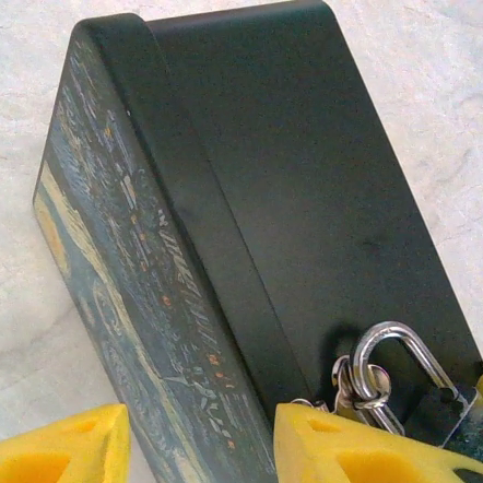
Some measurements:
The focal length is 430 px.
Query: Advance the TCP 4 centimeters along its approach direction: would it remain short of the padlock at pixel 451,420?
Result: Nope.
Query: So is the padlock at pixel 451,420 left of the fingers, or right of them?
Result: Going by the photo, right.
